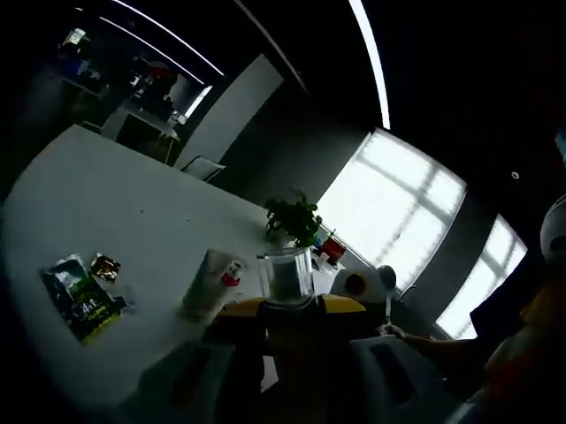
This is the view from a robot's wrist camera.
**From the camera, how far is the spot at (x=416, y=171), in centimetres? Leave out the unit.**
217.8

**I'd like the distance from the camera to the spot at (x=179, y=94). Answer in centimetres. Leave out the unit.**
437.7

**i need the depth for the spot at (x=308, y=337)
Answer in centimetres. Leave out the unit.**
8.7

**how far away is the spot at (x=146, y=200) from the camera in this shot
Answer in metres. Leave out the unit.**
0.544

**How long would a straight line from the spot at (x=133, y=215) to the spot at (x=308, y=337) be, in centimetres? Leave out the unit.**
59.4

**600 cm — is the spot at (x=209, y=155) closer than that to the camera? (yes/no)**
Yes.

